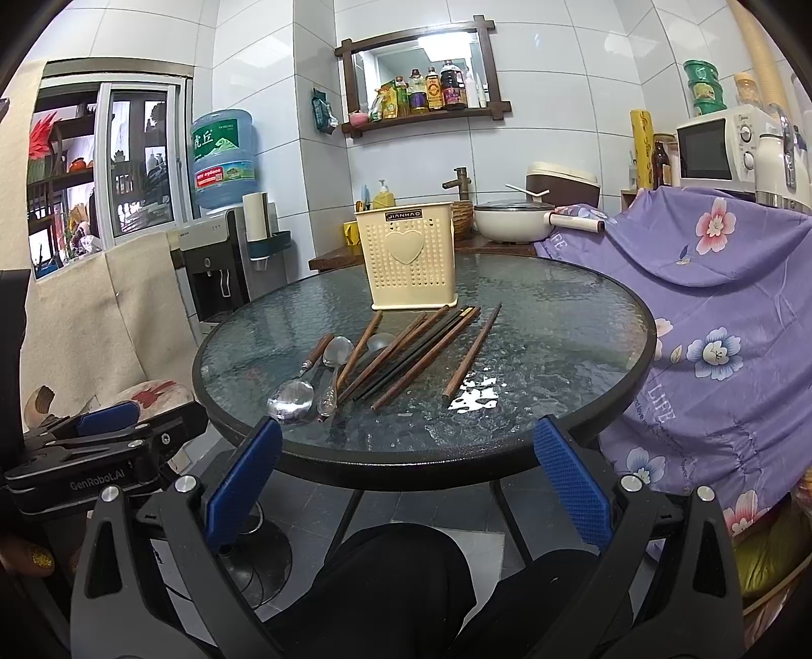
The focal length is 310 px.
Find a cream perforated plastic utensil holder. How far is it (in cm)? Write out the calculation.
Pixel: (407, 243)
Endpoints: (364, 261), (453, 254)
Apparent span = sqrt((453 - 364)**2 + (261 - 254)**2) = 89 px
Physical span ~ 13.4 cm
Distance from the camera = focal length * physical span / apparent span = 310 * 13.4 / 89 = 46.7 cm
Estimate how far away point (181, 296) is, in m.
1.034
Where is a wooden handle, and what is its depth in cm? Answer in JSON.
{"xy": [379, 314], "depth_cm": 45.8}
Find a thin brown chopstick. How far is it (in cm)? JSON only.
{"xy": [469, 358], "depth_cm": 31.1}
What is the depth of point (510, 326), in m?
0.387
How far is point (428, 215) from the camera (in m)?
0.415
